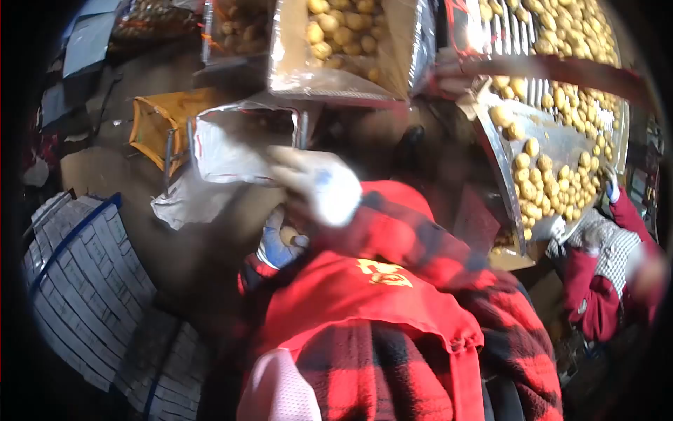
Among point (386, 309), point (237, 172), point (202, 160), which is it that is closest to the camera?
point (386, 309)

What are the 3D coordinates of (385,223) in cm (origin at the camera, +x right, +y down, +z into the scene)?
(5.4, 2.3, 27.4)

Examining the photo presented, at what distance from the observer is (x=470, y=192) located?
0.768 meters

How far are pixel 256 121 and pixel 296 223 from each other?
1.771 ft

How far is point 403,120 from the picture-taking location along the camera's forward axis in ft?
3.325

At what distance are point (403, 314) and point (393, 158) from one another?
3.345 ft

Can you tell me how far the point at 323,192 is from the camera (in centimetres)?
27.9

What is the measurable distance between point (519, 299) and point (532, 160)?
435 millimetres

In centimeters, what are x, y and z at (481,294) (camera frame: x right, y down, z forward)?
(17.0, 10.8, 21.1)

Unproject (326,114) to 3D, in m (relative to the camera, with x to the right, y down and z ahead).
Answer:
(-0.087, -0.477, 1.044)

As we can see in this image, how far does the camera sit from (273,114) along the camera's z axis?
0.766 meters

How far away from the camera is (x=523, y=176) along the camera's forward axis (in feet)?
1.263

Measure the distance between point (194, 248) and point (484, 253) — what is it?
1.794 metres

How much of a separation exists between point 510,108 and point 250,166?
70.3 cm

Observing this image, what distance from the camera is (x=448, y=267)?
0.827 ft

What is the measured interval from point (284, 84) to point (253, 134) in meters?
0.418

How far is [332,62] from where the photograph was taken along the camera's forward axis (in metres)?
0.499

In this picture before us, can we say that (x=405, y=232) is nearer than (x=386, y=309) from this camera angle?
No

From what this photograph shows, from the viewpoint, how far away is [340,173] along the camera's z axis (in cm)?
30.4

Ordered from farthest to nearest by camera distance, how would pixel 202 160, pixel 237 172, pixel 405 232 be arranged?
pixel 237 172
pixel 202 160
pixel 405 232

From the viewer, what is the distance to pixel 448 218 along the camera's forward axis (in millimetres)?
1059

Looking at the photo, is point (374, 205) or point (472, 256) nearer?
point (374, 205)

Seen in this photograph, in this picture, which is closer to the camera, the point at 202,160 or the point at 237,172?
the point at 202,160
